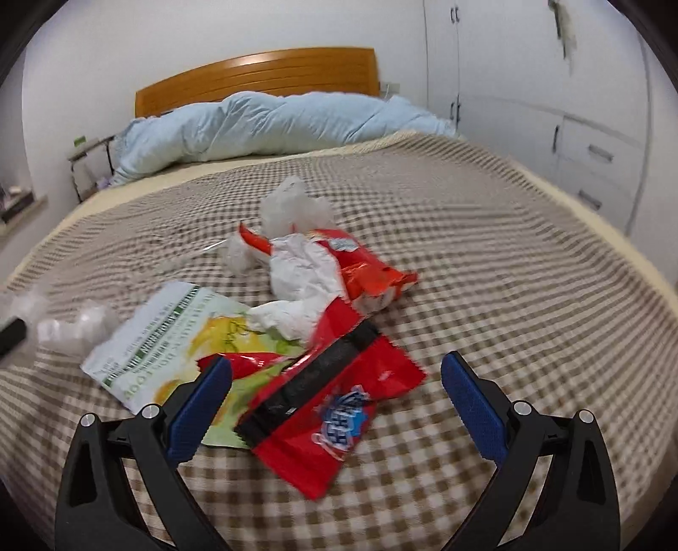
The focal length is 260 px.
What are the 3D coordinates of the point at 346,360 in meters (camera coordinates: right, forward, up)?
(0.005, 0.129, -0.041)

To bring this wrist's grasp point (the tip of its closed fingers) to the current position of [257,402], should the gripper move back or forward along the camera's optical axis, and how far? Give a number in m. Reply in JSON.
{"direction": "back", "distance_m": 0.021}

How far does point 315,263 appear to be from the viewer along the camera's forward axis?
0.188 meters

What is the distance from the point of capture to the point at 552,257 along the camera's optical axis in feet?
0.787

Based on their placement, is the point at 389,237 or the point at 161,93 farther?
the point at 161,93

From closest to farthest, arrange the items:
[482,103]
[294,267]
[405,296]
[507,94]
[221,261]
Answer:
[294,267] → [405,296] → [221,261] → [507,94] → [482,103]

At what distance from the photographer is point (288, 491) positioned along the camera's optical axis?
0.096m

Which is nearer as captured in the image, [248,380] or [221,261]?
[248,380]

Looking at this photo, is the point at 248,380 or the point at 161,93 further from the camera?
the point at 161,93

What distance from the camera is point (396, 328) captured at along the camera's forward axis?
186mm

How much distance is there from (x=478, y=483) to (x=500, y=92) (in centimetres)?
158.4

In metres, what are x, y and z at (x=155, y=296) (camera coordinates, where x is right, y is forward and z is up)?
(-0.163, 0.193, -0.014)

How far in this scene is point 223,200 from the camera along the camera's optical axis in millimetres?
406

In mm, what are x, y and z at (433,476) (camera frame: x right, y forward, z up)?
(49, 98, -99)

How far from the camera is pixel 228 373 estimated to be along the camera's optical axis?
0.105 m

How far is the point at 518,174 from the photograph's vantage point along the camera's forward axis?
46.2cm

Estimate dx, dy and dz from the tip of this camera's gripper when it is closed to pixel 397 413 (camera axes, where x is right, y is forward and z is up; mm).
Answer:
(33, 3, -39)

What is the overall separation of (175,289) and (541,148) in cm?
138.3

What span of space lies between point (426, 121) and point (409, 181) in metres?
0.420

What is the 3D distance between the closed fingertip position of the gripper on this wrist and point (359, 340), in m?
0.014

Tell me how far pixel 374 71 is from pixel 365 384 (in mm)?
1993

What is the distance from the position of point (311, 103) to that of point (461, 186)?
0.530 meters

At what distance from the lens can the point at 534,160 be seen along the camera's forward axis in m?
0.873

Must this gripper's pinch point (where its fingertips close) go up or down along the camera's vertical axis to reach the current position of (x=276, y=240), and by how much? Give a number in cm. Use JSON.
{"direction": "up", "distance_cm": 6.7}

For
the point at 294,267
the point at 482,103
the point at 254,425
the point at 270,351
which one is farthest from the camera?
the point at 482,103

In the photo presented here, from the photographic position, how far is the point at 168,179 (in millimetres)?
708

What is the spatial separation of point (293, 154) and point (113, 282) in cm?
61.1
